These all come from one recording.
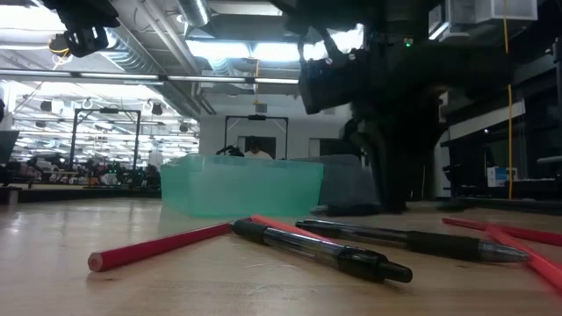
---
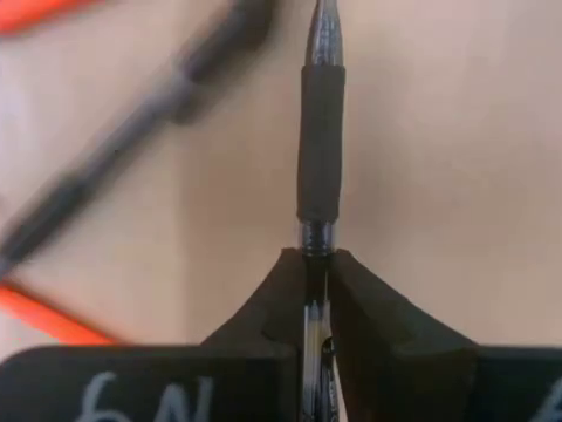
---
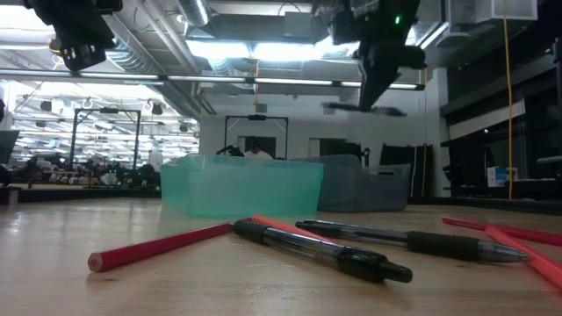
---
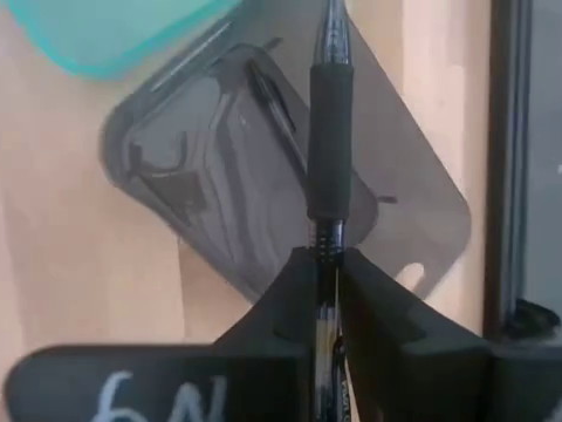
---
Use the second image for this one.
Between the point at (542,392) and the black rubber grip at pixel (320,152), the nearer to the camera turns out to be the point at (542,392).
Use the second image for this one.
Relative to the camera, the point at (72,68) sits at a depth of 11.3 centimeters.
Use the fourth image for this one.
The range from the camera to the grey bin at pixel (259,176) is 27.2 centimeters.
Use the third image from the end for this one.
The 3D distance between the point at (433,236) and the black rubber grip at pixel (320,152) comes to 5.2 centimeters.
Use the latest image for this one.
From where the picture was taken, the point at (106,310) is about 24.1 centimeters away.
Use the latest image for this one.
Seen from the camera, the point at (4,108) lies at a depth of 20.6 centimeters.
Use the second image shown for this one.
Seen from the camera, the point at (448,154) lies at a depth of 11.4 centimeters.
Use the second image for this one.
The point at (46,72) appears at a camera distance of 11.4 centimeters.
